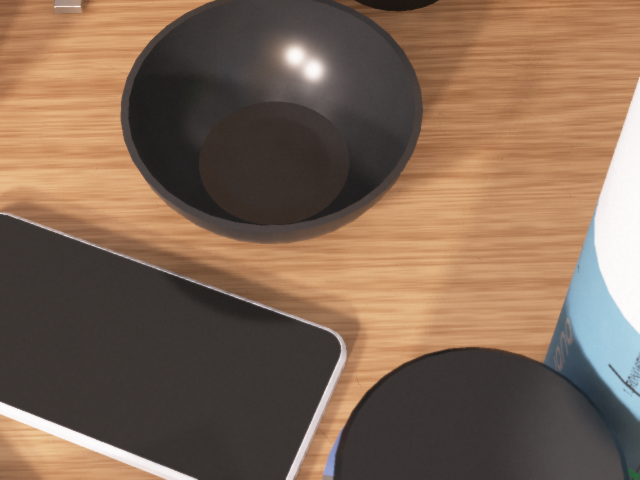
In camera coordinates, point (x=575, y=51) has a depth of 58.1 cm.
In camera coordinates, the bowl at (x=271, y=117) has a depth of 55.6 cm.
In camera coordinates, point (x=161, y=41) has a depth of 52.9 cm.
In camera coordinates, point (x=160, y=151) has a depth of 52.9 cm.
